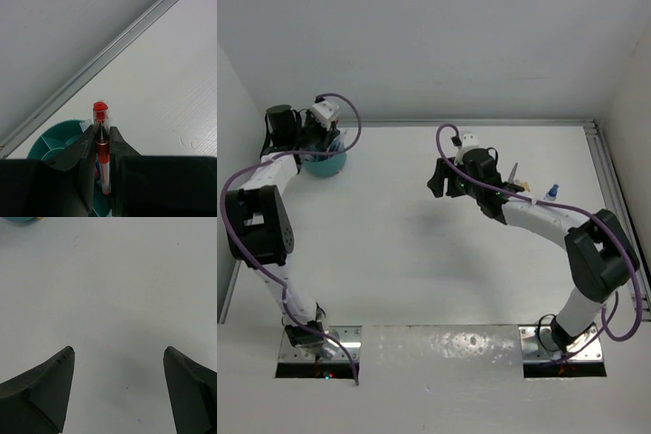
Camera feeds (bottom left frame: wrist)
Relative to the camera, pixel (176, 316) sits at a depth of 11.1 inches.
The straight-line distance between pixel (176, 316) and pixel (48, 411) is 8.8 inches.
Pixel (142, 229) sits 12.9 inches from the camera.
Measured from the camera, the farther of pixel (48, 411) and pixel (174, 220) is pixel (174, 220).
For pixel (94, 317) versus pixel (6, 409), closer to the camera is pixel (6, 409).
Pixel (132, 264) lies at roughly 12.7 inches from the camera.
